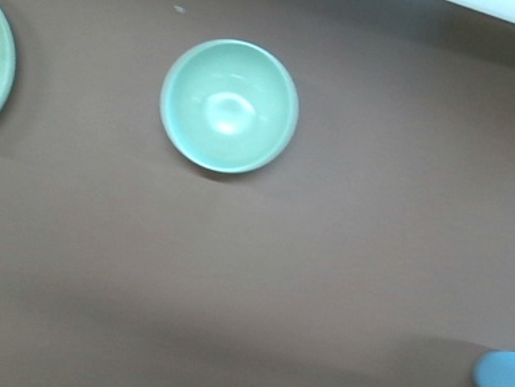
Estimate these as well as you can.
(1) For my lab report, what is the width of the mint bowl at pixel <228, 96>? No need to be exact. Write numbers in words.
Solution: One hundred forty-one millimetres
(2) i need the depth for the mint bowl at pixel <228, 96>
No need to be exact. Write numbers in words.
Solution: Five hundred sixty-nine millimetres
